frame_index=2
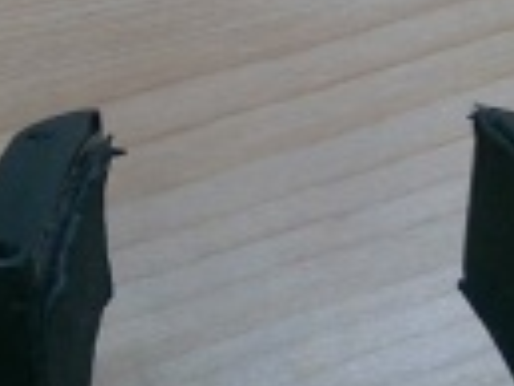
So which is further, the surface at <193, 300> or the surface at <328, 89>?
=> surface at <328, 89>
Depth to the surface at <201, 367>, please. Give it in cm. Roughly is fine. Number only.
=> 14
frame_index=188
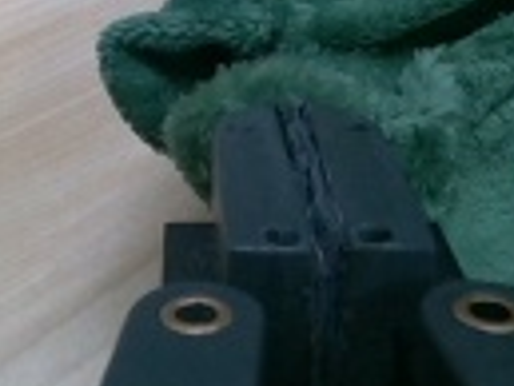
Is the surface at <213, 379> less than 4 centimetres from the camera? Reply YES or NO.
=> NO
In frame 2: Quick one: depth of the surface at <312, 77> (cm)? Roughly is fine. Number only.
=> 17
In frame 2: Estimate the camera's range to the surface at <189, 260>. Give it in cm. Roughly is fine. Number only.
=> 15
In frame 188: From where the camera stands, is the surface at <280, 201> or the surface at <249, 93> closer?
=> surface at <280, 201>
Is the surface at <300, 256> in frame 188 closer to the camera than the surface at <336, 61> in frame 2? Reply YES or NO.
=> YES
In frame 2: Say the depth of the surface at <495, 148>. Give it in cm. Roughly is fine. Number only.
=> 10
